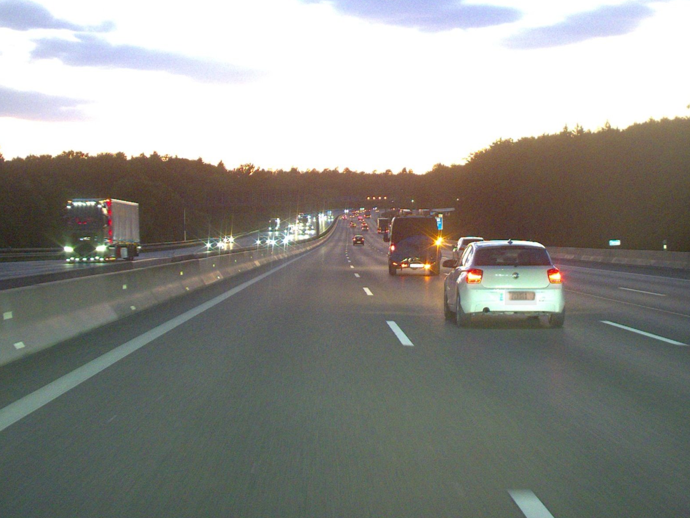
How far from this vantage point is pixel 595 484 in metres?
9.34

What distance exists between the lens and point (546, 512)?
833 cm

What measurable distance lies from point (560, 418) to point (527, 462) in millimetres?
2573

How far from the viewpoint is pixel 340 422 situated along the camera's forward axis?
12362mm

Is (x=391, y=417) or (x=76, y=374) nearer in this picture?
(x=391, y=417)

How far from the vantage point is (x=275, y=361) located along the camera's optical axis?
17990 millimetres

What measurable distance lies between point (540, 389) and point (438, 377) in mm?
1520

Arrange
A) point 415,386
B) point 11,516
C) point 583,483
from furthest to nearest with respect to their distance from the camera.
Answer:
point 415,386 > point 583,483 > point 11,516

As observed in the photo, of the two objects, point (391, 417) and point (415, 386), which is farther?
point (415, 386)

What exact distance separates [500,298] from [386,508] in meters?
14.7

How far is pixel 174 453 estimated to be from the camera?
411 inches

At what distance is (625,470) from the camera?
32.5 ft

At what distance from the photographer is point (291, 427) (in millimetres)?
12058

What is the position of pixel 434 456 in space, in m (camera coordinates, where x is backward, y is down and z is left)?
(-10.38, 1.34, -0.61)

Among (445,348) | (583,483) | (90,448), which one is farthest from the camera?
(445,348)

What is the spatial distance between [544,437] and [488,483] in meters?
2.26

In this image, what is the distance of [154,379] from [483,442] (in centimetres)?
561

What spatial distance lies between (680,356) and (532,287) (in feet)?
15.0

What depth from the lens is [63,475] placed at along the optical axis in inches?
375

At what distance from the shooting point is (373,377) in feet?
52.7

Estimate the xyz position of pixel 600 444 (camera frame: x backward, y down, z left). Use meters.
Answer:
(-11.14, 1.36, -1.88)

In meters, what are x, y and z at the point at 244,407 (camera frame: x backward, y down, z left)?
(-13.18, 1.29, 0.88)

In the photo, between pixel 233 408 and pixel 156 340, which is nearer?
pixel 233 408
